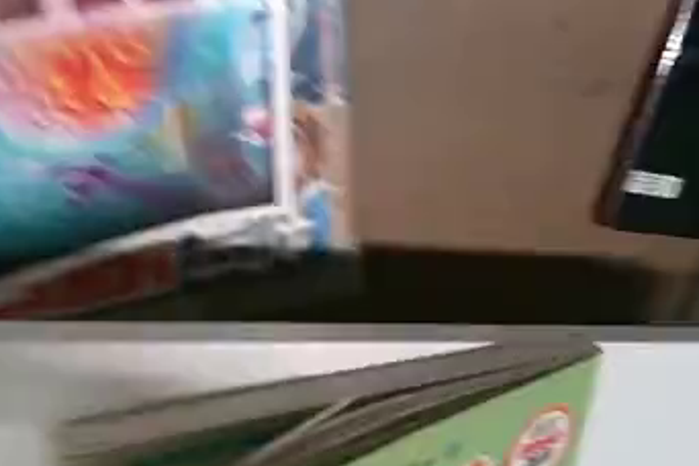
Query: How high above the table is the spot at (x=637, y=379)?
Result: Its height is 116 mm.
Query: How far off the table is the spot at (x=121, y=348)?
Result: Its height is 125 mm.
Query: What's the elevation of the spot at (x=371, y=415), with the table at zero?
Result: Its height is 136 mm.
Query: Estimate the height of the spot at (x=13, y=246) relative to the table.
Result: It's 33 mm up.
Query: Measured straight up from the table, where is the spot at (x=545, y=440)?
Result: It's 135 mm up.
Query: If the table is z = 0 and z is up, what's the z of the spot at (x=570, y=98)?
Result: Its height is 0 mm.
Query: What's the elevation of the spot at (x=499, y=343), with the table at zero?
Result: It's 122 mm up.
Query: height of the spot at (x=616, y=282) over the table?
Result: Its height is 0 mm.
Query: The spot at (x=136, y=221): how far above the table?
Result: Its height is 19 mm.
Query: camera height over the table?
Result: It's 301 mm up.
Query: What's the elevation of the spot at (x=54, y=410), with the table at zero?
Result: Its height is 128 mm.
